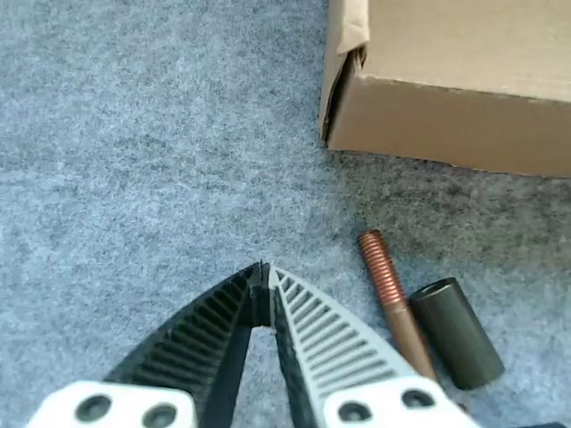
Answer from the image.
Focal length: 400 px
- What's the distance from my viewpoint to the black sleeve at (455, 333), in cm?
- 12.8 centimetres
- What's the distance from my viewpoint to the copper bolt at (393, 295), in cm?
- 13.5 centimetres
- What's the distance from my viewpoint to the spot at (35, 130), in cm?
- 14.8 centimetres
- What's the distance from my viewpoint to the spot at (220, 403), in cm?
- 8.8 centimetres
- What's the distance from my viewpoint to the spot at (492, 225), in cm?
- 14.5 centimetres
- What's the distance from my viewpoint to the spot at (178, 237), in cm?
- 14.1 centimetres
